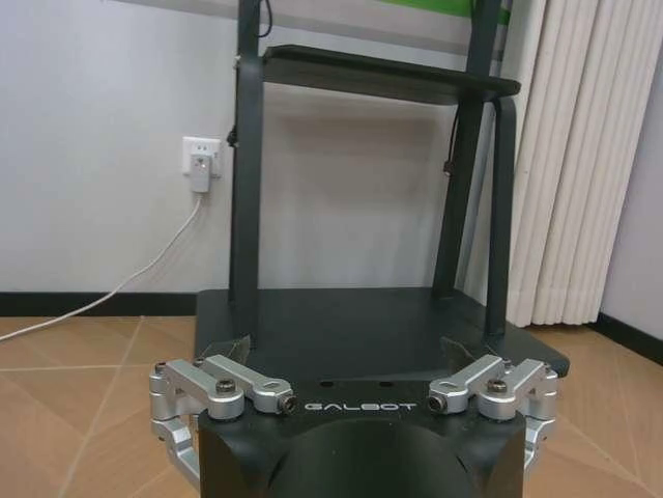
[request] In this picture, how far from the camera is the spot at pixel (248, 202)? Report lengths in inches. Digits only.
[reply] 28
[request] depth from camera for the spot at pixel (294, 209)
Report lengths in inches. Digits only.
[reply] 40
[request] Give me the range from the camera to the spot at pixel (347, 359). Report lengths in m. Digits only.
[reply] 0.71
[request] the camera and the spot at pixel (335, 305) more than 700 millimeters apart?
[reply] Yes.
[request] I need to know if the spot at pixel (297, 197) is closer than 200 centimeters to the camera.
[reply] Yes.
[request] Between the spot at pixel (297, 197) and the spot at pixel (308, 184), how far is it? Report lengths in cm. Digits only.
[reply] 4
